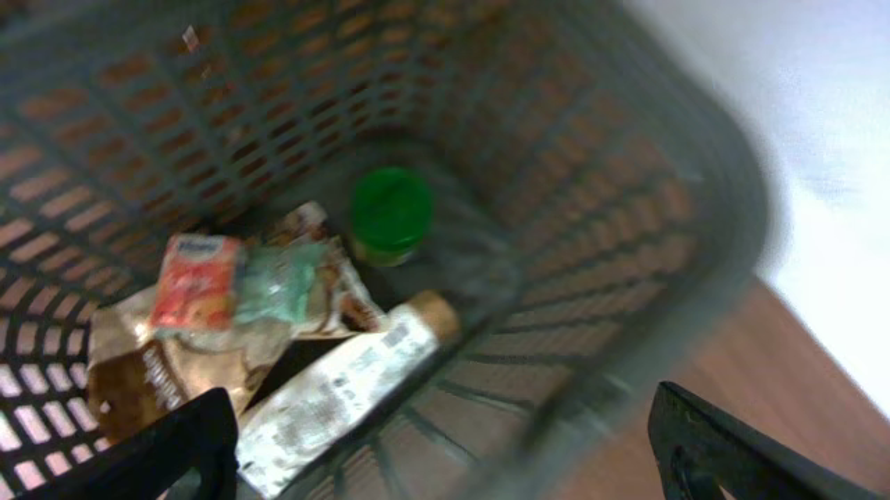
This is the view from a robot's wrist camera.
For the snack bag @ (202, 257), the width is 5.4cm.
